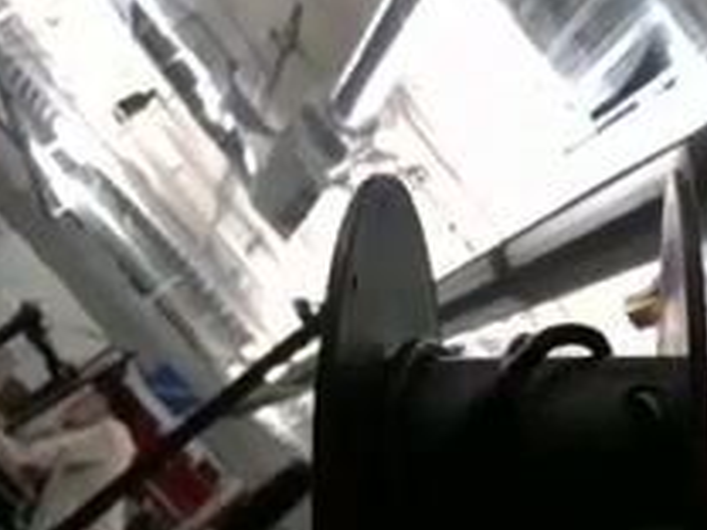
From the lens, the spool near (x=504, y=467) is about 0.11 m away.
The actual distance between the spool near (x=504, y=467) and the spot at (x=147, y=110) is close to 5.85 m.
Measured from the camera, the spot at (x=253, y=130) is 5.66 m away.
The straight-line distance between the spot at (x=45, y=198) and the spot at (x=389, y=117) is 1.86 m.
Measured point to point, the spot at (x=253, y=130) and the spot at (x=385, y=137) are 0.91 m apart.
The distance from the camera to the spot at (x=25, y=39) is 5.81 m.
